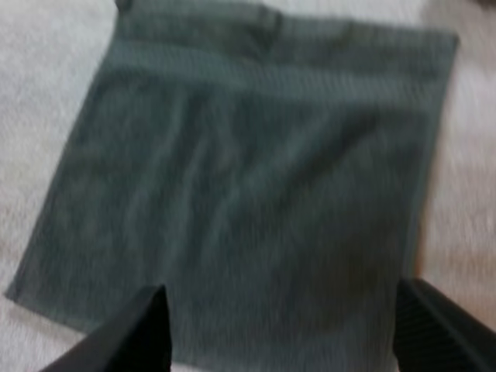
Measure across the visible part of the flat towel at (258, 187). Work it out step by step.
Real span ≈ 28.2 cm
Edges: (64, 149), (416, 219)
Apparent span = √((416 − 64)² + (219 − 149)²) = 359 px
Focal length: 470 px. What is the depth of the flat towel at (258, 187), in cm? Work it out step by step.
Distance from the camera = focal length × real span ÷ apparent span = 470 × 28.2 ÷ 359 = 36.9 cm
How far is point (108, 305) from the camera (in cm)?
35.6
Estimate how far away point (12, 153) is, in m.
0.40
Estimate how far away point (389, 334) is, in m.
0.31
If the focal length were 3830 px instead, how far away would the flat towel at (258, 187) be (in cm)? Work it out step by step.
Distance from the camera = focal length × real span ÷ apparent span = 3830 × 28.2 ÷ 359 = 300.9 cm
